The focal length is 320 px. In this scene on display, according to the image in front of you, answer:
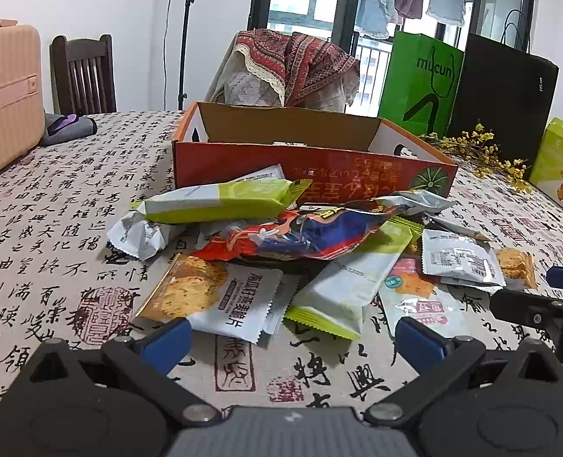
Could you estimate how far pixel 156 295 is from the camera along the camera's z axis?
0.629ft

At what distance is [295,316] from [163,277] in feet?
0.31

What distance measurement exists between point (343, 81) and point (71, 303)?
131.0 centimetres

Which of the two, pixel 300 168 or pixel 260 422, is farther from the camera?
pixel 300 168

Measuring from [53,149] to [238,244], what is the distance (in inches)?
18.94

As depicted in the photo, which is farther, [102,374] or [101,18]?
[101,18]

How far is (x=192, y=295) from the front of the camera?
0.619 feet

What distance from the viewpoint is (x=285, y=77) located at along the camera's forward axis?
1135 millimetres

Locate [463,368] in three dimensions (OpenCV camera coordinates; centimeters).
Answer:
(4.8, 3.7, 6.9)

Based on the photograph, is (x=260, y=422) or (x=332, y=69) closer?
(x=260, y=422)

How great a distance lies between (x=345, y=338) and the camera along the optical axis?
19.8 centimetres

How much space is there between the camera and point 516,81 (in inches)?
21.89

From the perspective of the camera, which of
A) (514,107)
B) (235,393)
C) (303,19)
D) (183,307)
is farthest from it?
(303,19)

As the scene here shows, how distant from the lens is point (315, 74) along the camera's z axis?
45.44 inches

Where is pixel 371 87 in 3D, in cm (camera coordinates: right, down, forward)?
(105.1, -168.7, 345.6)

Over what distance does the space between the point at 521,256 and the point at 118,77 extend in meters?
1.53

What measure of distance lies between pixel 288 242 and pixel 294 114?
1.235 feet

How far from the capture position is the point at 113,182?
35.5cm

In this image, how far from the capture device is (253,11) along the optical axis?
166.9 cm

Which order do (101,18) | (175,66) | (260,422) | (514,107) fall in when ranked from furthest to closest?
1. (175,66)
2. (101,18)
3. (514,107)
4. (260,422)

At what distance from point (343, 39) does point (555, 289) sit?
2070 millimetres

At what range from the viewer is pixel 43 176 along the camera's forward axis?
1.170 ft

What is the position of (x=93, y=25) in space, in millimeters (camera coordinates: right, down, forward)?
(-681, -735, 829)
